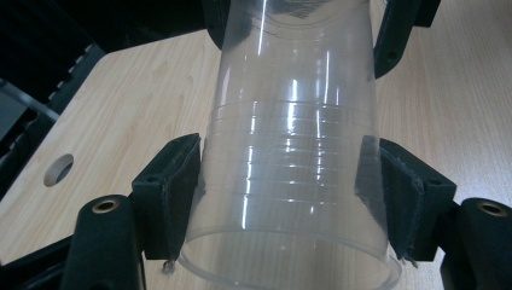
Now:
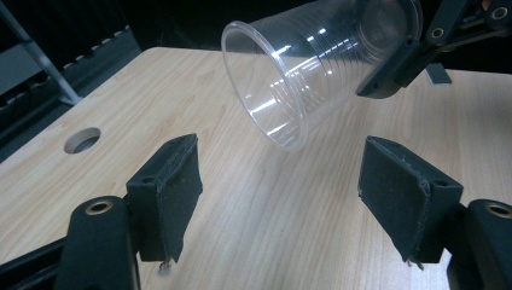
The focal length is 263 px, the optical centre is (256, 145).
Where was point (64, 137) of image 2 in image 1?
[42, 171]
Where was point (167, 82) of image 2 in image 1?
[124, 87]
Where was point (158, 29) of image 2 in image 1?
[121, 32]
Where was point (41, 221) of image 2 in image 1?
hidden
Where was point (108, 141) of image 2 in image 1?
[81, 164]
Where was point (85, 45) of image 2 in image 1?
[61, 70]
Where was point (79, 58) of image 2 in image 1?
[60, 85]
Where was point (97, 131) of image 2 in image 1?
[71, 156]
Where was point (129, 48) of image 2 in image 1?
hidden
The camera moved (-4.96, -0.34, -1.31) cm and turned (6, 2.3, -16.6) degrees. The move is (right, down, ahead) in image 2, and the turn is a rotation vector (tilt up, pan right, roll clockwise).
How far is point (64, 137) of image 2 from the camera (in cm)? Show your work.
Match in image 1: (42, 171)
Lens distortion: small
Corrected for the turn = (42, 171) rotated by (-6, -2.3, 16.6) degrees = (21, 133)
Shift in x = 21 - 64 = -43 px
Pixels from centre = 21 - 256 = -235 px
Depth = (focal length * move right - pixels from centre * move ahead) / shift = (263 * (-4.96) - (-235) * (-1.31)) / (-43) = (-1304.48 - 307.85) / (-43) = -1612.33 / (-43) = 37.5 cm
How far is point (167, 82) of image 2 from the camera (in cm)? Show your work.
Match in image 1: (124, 87)
Lens distortion: small
Corrected for the turn = (124, 87) rotated by (-6, -2.3, 16.6) degrees = (132, 78)
Shift in x = 132 - 167 = -35 px
Pixels from centre = 132 - 256 = -124 px
Depth = (focal length * move right - pixels from centre * move ahead) / shift = (263 * (-4.96) - (-124) * (-1.31)) / (-35) = (-1304.48 - 162.44) / (-35) = -1466.92 / (-35) = 41.9 cm
